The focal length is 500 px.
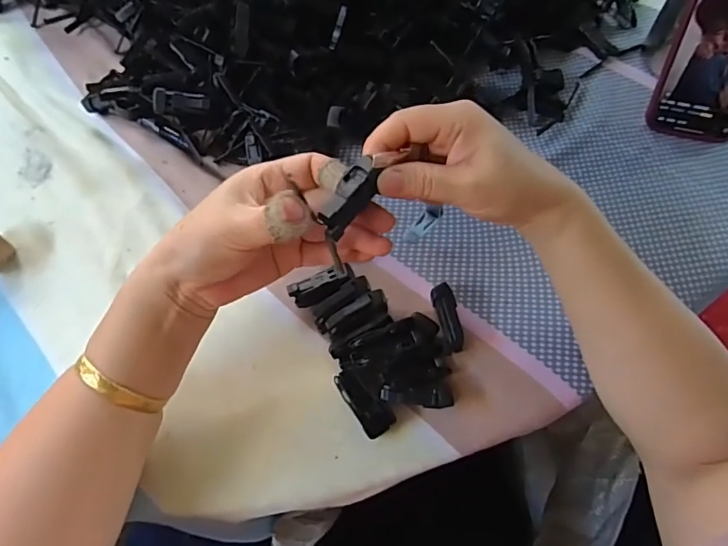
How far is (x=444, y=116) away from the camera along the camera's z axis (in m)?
0.262

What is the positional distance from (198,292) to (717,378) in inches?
11.93

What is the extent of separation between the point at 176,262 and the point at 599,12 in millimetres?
493

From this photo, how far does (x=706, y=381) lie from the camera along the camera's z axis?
0.947 ft

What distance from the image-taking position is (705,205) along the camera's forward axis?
0.400 metres

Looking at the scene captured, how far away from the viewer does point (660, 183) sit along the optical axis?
1.352 ft

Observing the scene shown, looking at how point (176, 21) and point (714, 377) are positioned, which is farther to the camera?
point (176, 21)

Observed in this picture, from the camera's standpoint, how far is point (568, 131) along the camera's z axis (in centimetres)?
43.8

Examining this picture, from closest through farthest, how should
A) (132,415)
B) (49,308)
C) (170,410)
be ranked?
1. (132,415)
2. (170,410)
3. (49,308)

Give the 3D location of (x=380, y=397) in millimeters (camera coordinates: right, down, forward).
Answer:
(11, 78, 323)

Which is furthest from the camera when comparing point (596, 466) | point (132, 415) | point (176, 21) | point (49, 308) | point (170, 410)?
point (596, 466)

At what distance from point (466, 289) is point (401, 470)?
0.132m

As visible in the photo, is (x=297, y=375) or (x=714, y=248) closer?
(x=297, y=375)

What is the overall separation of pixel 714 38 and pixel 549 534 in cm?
49.1

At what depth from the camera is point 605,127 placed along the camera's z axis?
1.444 feet

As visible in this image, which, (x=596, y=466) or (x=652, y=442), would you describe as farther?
(x=596, y=466)

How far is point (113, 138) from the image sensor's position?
1.455 ft

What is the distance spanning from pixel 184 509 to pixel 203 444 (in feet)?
0.119

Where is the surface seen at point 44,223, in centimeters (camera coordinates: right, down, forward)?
(-25.7, -4.1, 40.7)

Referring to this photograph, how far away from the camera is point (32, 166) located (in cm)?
43.7

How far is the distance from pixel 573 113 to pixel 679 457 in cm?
29.9

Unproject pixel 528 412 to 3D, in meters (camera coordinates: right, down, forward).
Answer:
(0.108, 0.090, 0.329)

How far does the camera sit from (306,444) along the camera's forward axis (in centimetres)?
32.7
